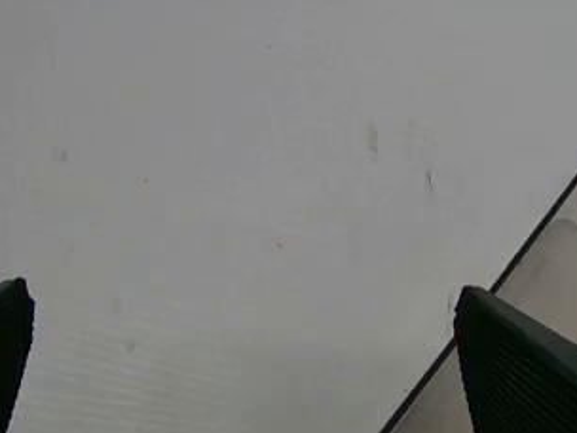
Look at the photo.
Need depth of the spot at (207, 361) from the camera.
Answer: ~9.3 inches
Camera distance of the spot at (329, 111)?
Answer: ~12.0 inches
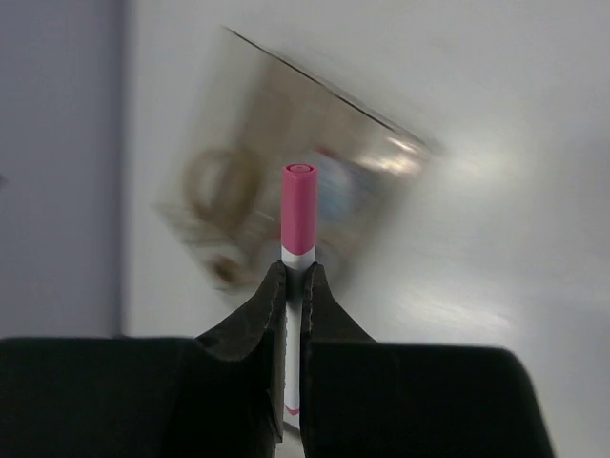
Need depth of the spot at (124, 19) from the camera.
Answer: ~23.8 inches
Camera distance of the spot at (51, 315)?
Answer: ~24.7 inches
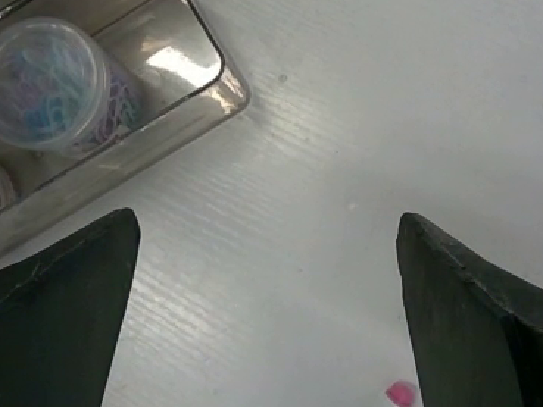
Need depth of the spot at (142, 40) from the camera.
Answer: ~11.8 inches
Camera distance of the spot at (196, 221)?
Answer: ~11.5 inches
